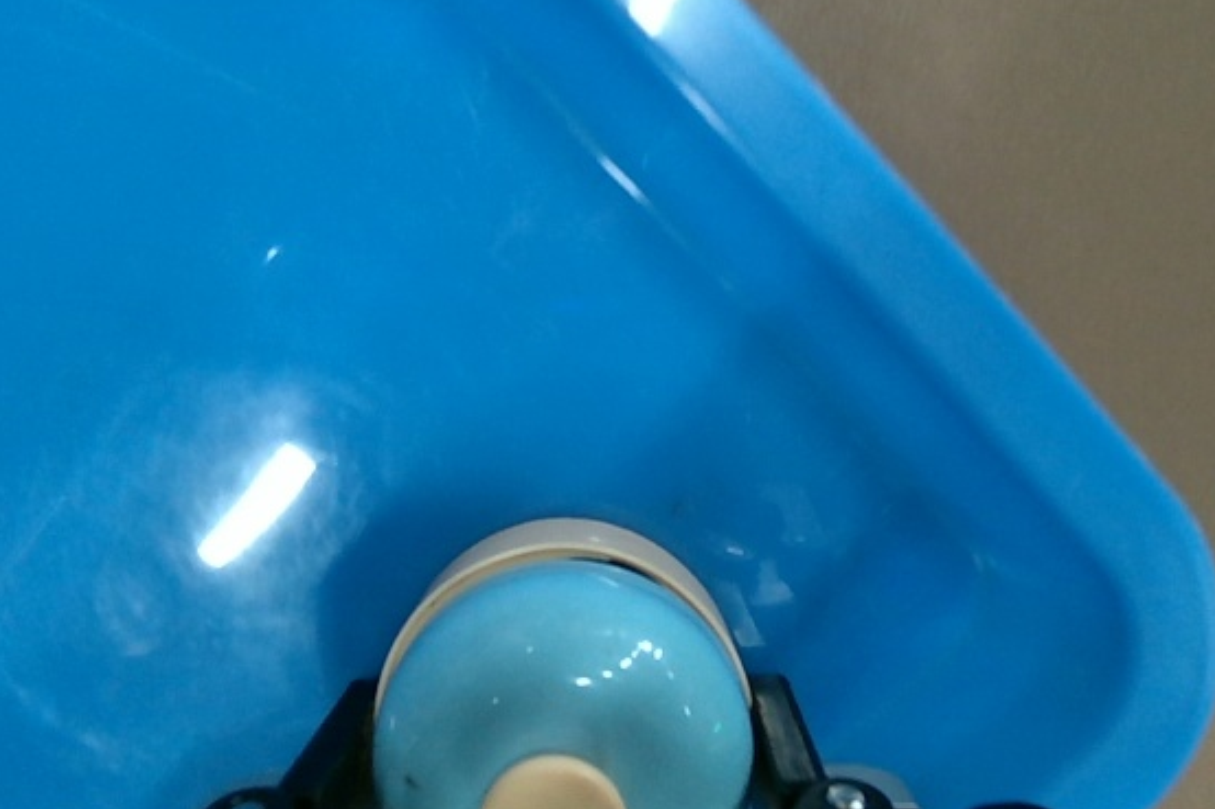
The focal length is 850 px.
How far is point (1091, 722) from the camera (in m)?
0.13
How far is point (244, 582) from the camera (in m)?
0.15
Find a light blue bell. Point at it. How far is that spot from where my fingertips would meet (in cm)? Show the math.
Where the fingertips would meet: pixel (567, 711), depth: about 16.4 cm
Light blue bell: pixel (562, 731), depth: about 12.0 cm
Forward = object depth - fingertip depth = 12.0 - 16.4 = -4.4 cm
Right of the fingertips: about 0.2 cm
Down from the fingertips: about -1.3 cm
Straight-line distance = sqrt(forward^2 + right^2 + down^2) = sqrt((-4.4)^2 + 0.2^2 + (-1.3)^2) = 4.6 cm
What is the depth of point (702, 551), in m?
0.15
